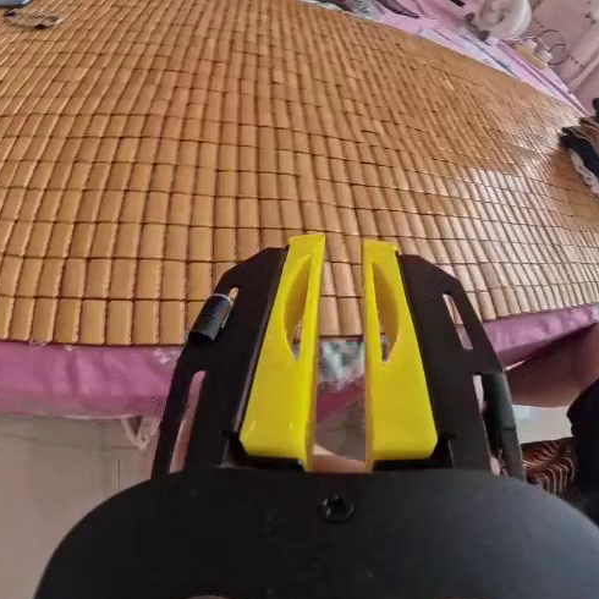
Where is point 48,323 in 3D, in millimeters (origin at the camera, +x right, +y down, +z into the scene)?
(-237, 32, 282)

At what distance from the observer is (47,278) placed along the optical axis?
296mm

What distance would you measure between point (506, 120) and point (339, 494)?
973 millimetres

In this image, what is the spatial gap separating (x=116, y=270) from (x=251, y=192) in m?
0.176

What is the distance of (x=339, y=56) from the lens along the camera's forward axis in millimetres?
594

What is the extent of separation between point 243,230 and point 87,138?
0.797 feet

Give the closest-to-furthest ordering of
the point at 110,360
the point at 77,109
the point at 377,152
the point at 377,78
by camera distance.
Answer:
the point at 110,360 < the point at 77,109 < the point at 377,152 < the point at 377,78

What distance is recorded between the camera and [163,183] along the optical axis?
14.48 inches

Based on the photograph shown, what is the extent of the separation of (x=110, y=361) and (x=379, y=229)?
340 millimetres

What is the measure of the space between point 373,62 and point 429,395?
2.554 feet

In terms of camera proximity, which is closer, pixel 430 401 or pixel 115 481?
pixel 430 401

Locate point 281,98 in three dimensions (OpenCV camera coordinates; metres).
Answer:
(-0.036, -0.313, 0.482)

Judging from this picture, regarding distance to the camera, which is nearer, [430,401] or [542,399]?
[430,401]

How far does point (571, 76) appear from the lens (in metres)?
1.331

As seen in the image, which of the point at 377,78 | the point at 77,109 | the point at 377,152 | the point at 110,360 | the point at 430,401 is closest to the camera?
the point at 430,401

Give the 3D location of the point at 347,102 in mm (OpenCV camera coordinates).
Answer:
(77, -340, 527)

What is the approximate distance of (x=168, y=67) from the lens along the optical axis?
45.0cm

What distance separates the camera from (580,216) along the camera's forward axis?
60.5cm

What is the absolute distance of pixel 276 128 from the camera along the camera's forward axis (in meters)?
0.450

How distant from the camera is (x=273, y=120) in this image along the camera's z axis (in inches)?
17.90

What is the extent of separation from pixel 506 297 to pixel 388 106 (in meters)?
0.407

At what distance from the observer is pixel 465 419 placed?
67 millimetres

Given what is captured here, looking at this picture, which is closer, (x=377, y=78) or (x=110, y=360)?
(x=110, y=360)
